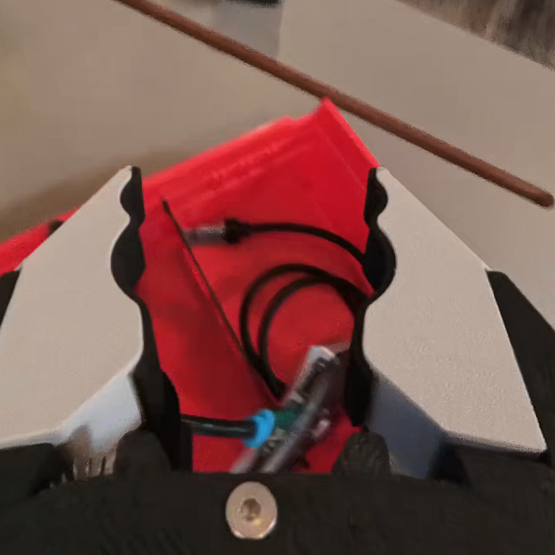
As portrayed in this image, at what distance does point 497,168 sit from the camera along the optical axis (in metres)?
0.45

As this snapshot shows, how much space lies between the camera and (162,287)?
1.223 feet

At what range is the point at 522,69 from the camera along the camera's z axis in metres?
0.48

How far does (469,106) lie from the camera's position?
45.8cm

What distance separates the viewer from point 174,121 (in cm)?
40.8

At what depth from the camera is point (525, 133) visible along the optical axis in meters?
0.46

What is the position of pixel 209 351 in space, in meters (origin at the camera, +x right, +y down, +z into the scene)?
(-0.057, 0.055, 0.367)

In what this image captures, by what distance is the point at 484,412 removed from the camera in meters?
0.07

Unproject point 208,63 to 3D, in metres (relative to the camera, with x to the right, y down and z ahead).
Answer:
(-0.074, -0.227, 0.426)

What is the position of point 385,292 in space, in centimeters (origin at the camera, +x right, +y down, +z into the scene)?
(2.1, 0.2, 8.8)

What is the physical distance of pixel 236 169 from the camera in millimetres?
334

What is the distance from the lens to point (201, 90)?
1.374 ft
